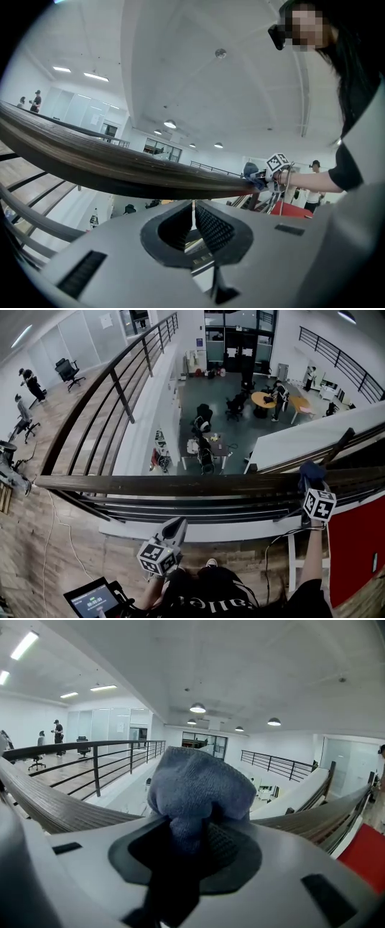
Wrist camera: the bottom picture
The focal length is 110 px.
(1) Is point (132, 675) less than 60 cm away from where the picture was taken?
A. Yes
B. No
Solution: B.
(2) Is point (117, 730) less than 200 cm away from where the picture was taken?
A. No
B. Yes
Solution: A.
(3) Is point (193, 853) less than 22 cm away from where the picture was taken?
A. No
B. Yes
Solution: B.
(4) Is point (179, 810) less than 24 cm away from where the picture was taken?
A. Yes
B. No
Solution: A.
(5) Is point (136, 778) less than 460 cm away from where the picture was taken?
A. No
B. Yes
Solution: B.
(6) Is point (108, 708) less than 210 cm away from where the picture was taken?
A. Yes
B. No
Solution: B.
